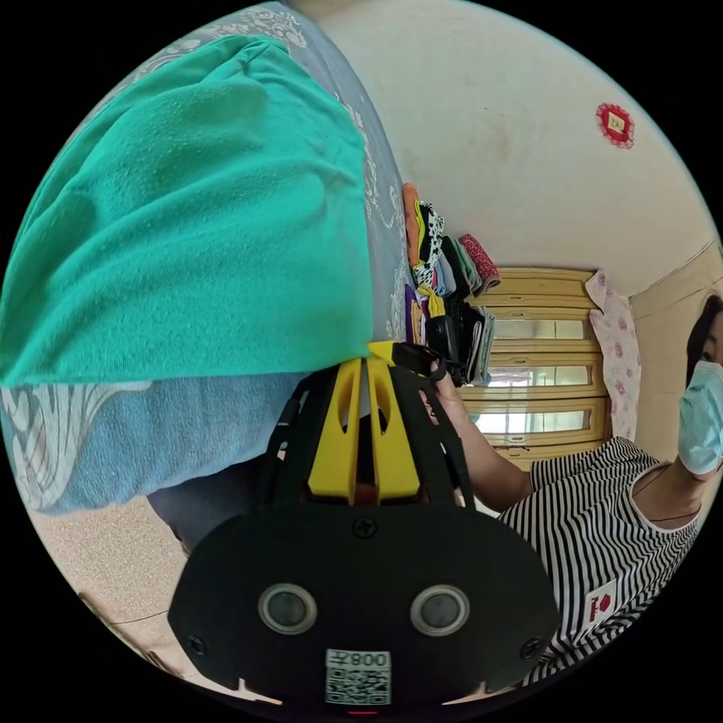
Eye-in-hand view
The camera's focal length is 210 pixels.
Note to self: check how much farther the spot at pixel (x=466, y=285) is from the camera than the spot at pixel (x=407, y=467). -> Along the optical axis, the spot at pixel (x=466, y=285) lies beyond the spot at pixel (x=407, y=467) by 1.14 m.
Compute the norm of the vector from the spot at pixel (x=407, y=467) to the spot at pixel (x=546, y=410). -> Between the spot at pixel (x=407, y=467) and the spot at pixel (x=546, y=410), the distance is 2.05 m.
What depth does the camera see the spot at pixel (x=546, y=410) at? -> From the viewpoint of this photo, the spot at pixel (x=546, y=410) is 1.38 m away.
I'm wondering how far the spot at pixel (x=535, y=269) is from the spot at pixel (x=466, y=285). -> The spot at pixel (x=466, y=285) and the spot at pixel (x=535, y=269) sit about 1.00 m from each other.
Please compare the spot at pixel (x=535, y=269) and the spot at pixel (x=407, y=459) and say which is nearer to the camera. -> The spot at pixel (x=535, y=269) and the spot at pixel (x=407, y=459) differ in depth, and the closer of them is the spot at pixel (x=407, y=459).
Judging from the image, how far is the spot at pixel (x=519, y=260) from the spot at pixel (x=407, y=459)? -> The real-world distance between the spot at pixel (x=519, y=260) and the spot at pixel (x=407, y=459) is approximately 2.18 m.
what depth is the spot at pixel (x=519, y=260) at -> Seen from the camera, the spot at pixel (x=519, y=260) lies at a depth of 1.45 m.
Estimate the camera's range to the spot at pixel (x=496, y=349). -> From the lens, the spot at pixel (x=496, y=349) is about 1.61 m away.
